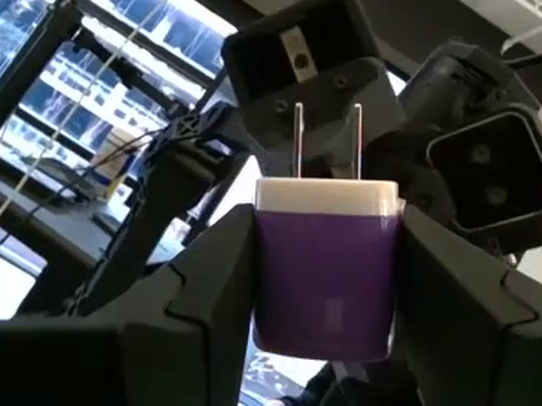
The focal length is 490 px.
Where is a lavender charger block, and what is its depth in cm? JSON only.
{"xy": [327, 218], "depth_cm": 9.3}
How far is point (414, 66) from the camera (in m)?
3.373
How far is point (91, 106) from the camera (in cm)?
322.6
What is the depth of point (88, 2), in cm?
325.4
